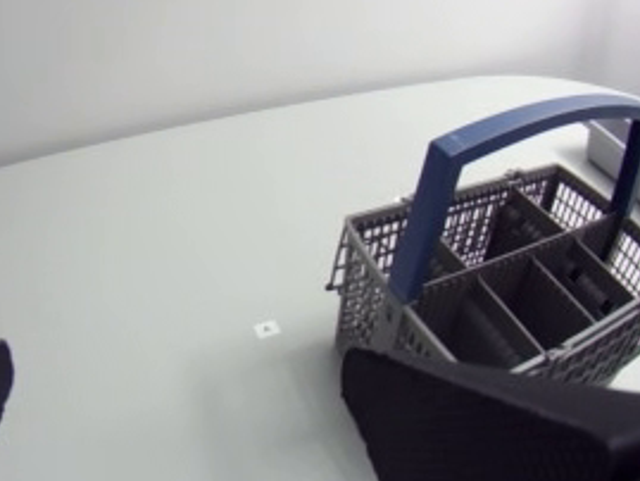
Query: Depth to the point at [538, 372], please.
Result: Roughly 11.0 in.
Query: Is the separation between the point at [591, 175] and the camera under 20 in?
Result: no
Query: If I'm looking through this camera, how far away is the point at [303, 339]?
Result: Roughly 16.6 in.
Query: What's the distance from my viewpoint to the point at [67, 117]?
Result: The camera is 24.4 in from the point at [67, 117].
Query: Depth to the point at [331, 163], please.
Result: It's 25.0 in away.
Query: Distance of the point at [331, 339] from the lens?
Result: Roughly 16.7 in.
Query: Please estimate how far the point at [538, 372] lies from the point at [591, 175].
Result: Around 19.0 in.
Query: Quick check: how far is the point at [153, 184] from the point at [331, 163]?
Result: Approximately 8.3 in.
